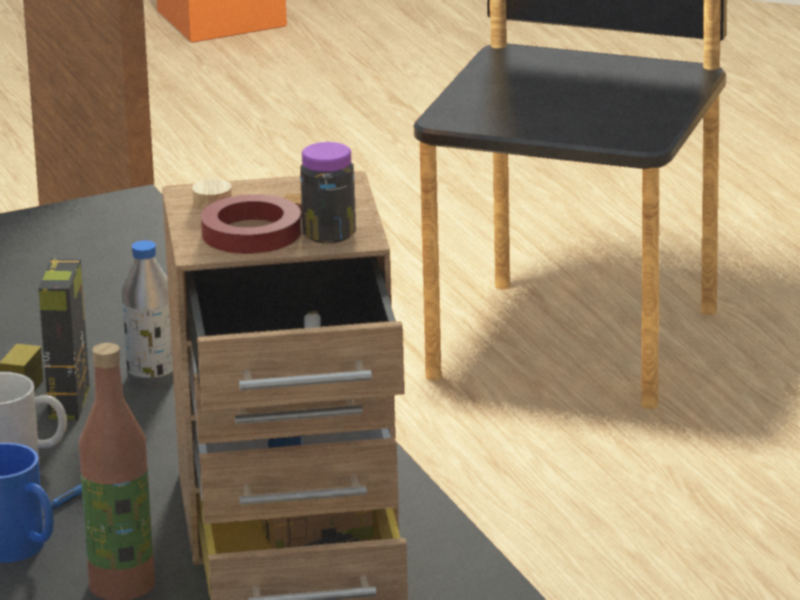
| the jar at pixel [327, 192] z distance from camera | 3.9 metres. |
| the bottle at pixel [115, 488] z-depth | 4.0 metres. |
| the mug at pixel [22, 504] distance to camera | 4.1 metres. |
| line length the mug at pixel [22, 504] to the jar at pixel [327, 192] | 0.5 metres. |
